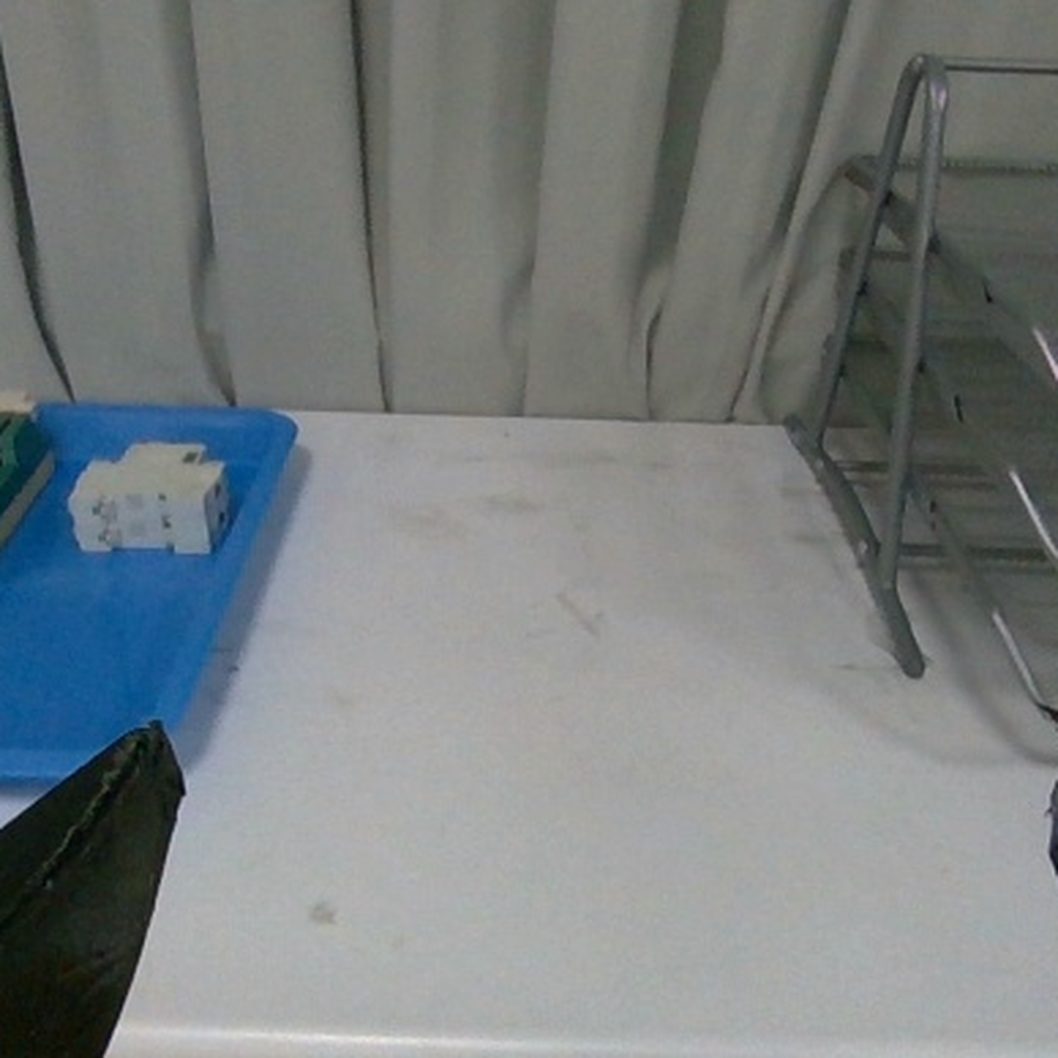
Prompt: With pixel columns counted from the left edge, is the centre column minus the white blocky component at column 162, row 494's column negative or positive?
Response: positive

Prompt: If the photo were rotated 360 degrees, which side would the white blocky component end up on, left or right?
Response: left

